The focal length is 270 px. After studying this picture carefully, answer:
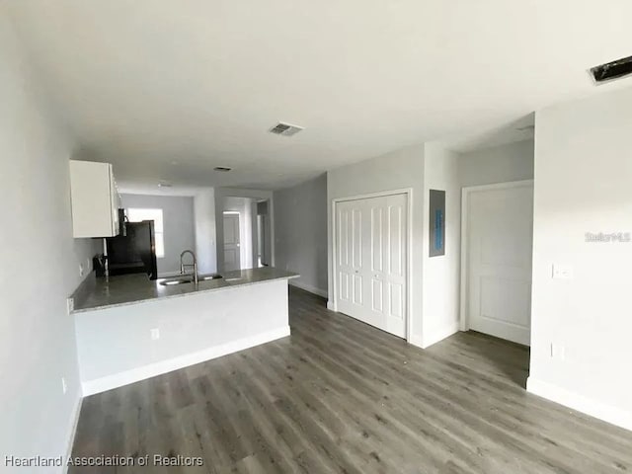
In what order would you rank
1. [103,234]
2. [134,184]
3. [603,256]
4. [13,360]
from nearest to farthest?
[13,360], [603,256], [103,234], [134,184]

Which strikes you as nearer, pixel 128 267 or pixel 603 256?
pixel 603 256

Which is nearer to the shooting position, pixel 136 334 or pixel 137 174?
pixel 136 334

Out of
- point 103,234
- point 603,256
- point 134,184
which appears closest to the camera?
point 603,256

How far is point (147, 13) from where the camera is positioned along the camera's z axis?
1.26 meters

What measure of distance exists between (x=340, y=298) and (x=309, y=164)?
2.36m

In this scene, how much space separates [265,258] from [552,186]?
7060 millimetres

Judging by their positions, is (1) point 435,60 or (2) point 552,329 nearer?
(1) point 435,60

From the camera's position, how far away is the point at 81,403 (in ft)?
8.09

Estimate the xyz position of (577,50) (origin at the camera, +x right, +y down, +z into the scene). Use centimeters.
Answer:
(152, -108, 160)

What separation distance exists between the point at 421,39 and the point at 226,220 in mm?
8503

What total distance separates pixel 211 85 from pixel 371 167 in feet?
8.76

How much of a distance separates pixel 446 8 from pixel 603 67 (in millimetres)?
1376

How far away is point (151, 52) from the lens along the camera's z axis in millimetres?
1542

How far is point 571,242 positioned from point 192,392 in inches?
143

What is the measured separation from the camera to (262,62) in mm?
1665

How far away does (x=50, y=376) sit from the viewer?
1.64 metres

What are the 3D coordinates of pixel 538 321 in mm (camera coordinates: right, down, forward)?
(2027, 769, 2498)

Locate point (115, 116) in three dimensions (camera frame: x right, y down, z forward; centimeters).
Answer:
(-174, -104, 237)

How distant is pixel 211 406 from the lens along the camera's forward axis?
2.43m

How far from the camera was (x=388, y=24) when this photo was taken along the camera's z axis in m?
1.37

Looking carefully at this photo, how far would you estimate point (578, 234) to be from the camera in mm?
2250

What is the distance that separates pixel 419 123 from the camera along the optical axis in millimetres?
2711
